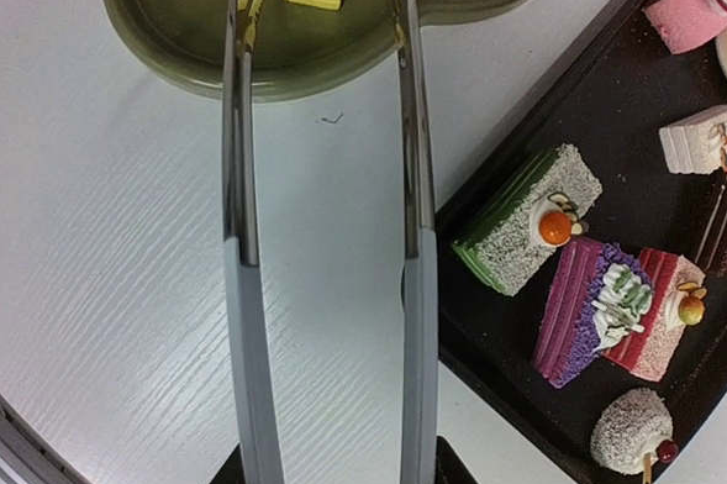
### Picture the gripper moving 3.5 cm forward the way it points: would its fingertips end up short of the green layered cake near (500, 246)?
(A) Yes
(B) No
A

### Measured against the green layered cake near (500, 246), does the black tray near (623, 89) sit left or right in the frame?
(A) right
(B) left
A

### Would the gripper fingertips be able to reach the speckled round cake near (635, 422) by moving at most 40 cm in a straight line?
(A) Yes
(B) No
A

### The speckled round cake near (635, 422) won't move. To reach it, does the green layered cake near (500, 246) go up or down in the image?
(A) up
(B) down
B

